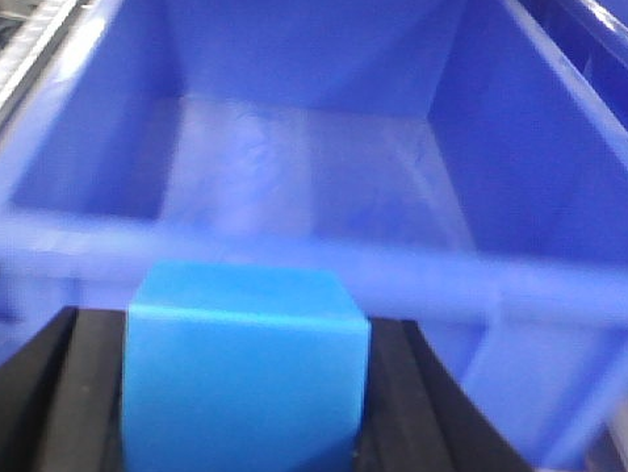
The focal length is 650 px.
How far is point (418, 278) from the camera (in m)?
0.28
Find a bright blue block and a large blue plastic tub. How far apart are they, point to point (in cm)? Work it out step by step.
Bright blue block: pixel (246, 358), depth ≈ 9.0 cm
Large blue plastic tub: pixel (372, 121), depth ≈ 71.6 cm
Offset across the image ≈ 20.6 cm
Depth offset = 71.6 - 9.0 = 62.6 cm
Total distance = √(offset across the image² + depth offset²) = √(20.6² + 62.6²) = 65.9 cm
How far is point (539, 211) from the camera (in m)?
0.45
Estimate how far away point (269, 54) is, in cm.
69.8
